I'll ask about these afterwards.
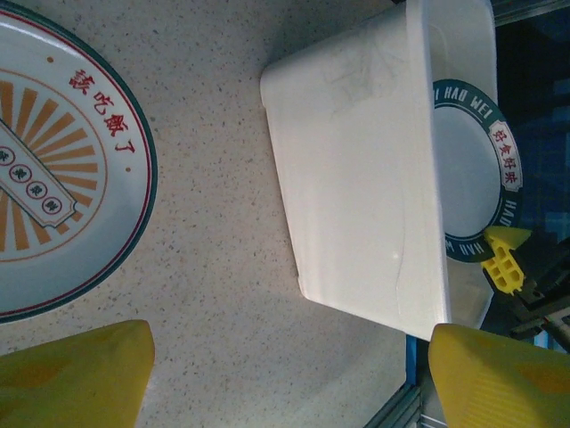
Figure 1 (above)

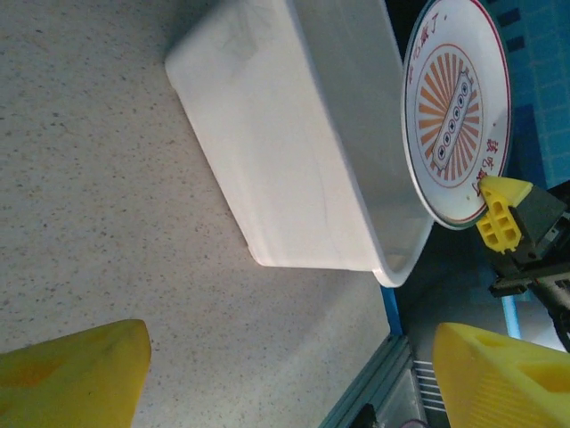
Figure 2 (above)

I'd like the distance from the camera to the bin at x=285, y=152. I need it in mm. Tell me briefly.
Roughly 315 mm from the viewpoint.

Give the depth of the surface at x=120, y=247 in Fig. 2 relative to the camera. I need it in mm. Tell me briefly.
Depth: 310 mm.

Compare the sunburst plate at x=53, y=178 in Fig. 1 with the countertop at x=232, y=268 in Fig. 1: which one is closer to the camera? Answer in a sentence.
Pretty sure it's the sunburst plate.

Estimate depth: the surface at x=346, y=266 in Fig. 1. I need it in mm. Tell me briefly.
About 344 mm from the camera.

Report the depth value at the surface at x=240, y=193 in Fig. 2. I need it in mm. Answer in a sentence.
The camera is 383 mm from the surface at x=240, y=193 in Fig. 2.

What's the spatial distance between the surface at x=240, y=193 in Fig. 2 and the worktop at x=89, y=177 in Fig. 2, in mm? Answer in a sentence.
I'd say 148 mm.

